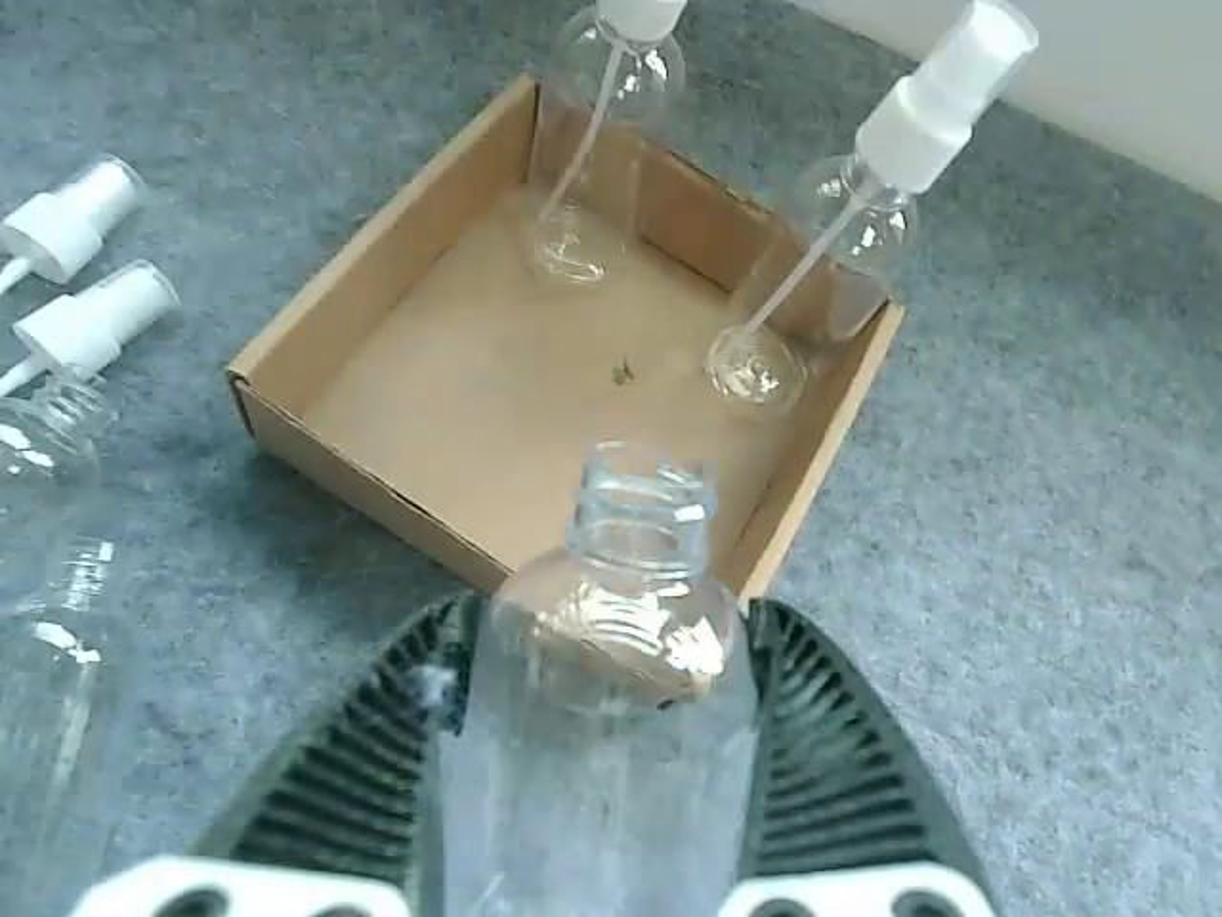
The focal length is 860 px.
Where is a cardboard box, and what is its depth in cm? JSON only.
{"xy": [443, 386], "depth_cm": 28.4}
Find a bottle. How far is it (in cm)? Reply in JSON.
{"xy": [617, 71], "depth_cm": 23.5}
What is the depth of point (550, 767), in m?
0.11
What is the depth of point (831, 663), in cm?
10.6
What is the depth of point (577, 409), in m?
0.29
